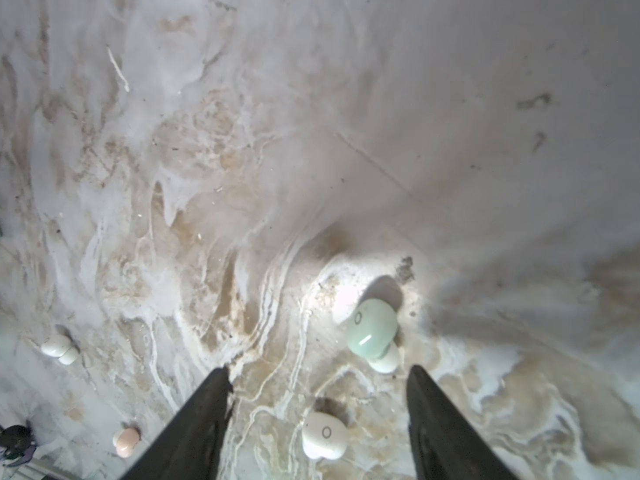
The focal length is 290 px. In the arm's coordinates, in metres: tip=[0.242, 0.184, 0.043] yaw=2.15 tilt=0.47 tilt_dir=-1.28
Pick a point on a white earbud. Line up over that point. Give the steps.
White earbud: at (322, 431)
Going straight down, the gripper lands at: (343, 329)
Error right in the picture ≈ -0.007 m
Error up in the picture ≈ -0.051 m
Picture right, in the arm's axes = (cos(yaw), sin(yaw)) = (cos(2.15), sin(2.15)) = (-0.547, 0.837)
Picture up, in the arm's axes = (-sin(yaw), cos(yaw)) = (-0.837, -0.547)
Move = error right * picture right + error up * picture up = -0.007 * (-0.547, 0.837) + (-0.051) * (-0.837, -0.547) = (0.047, 0.022) m
Goal = tip + move = (0.242, 0.184) + (0.047, 0.022) = (0.289, 0.206) m
Distance to move = sqrt(0.047^2 + 0.022^2) = 0.052 m
Already lined up (within 0.02 m)? 0.052 >= 0.02, so no
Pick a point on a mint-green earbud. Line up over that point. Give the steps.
Mint-green earbud: at (372, 324)
Going straight down, the gripper lands at: (343, 329)
Error right in the picture ≈ 0.012 m
Error up in the picture ≈ 0.009 m
Picture right, in the arm's axes = (cos(yaw), sin(yaw)) = (cos(2.15), sin(2.15)) = (-0.547, 0.837)
Picture up, in the arm's axes = (-sin(yaw), cos(yaw)) = (-0.837, -0.547)
Move = error right * picture right + error up * picture up = 0.012 * (-0.547, 0.837) + 0.009 * (-0.837, -0.547) = (-0.014, 0.005) m
Goal = tip + move = (0.242, 0.184) + (-0.014, 0.005) = (0.228, 0.189) m
Distance to move = sqrt((-0.014)^2 + 0.005^2) = 0.015 m
Already lined up (within 0.02 m)? 0.015 < 0.02, so yes
